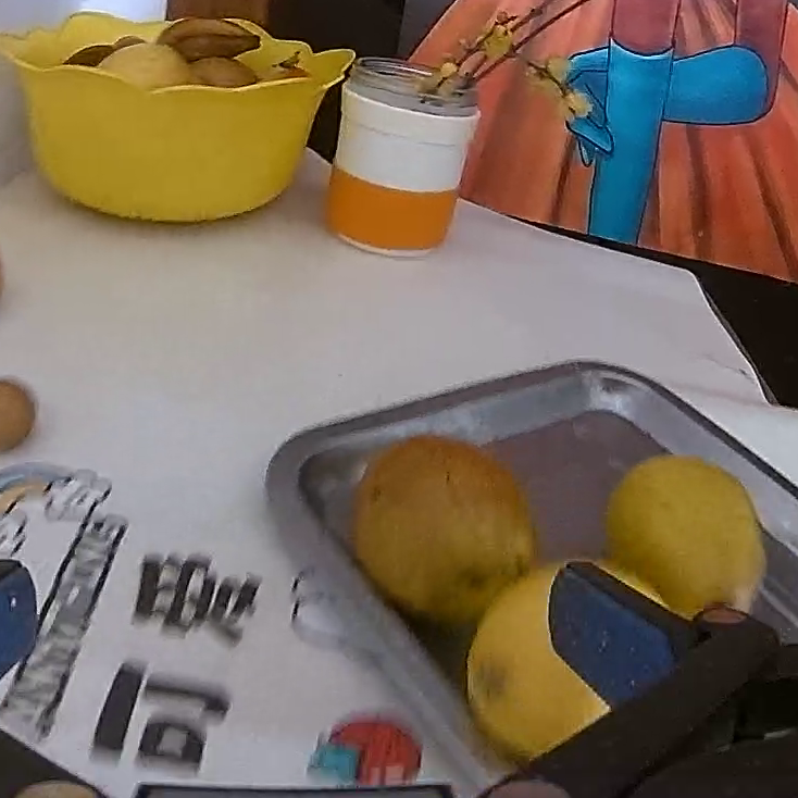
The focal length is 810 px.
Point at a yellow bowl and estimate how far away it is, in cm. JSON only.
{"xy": [179, 151], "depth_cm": 40.5}
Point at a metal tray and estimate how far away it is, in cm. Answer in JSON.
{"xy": [566, 426], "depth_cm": 33.2}
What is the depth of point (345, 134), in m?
0.452
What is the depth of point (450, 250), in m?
0.493
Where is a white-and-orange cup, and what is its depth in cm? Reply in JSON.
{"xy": [403, 141], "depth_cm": 43.0}
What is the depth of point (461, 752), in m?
0.190
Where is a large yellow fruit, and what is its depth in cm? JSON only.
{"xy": [439, 514], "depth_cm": 21.8}
